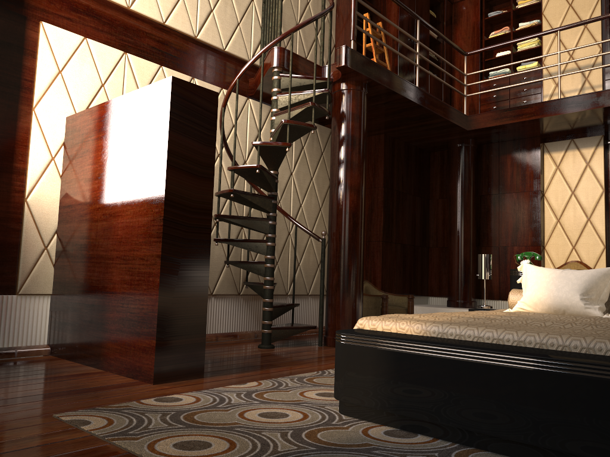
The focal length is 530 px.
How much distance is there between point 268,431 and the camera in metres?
1.82

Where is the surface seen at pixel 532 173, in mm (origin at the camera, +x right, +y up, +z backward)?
(2523, 612, -5865)

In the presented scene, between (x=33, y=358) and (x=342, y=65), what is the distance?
9.75 feet

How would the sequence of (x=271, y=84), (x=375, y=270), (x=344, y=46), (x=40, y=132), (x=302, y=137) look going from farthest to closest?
(x=375, y=270) → (x=302, y=137) → (x=271, y=84) → (x=344, y=46) → (x=40, y=132)

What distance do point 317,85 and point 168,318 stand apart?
2.49 metres

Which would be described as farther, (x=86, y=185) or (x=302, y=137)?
(x=302, y=137)

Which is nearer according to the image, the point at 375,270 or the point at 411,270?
the point at 375,270

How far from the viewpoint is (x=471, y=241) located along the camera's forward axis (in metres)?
5.96

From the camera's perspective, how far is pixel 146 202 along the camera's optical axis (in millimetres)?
2753

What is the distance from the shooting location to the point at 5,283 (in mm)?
3231

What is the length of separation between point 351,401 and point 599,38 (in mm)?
5377

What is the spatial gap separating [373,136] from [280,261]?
6.58 ft

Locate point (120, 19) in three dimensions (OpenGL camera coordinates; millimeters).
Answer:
(-1378, 1561, -3950)

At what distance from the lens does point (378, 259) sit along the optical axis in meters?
5.85

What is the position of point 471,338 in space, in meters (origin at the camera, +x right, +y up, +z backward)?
(0.63, -0.42, -1.99)

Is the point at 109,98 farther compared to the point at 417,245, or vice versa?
the point at 417,245

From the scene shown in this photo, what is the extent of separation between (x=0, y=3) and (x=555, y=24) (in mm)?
5477

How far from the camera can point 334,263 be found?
14.2ft

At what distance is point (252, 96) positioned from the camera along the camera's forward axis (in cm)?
488

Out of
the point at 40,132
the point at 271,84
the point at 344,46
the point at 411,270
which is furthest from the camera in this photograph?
the point at 411,270

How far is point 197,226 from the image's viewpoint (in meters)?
2.79

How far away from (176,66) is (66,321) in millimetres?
2212

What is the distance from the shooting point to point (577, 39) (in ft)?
18.9
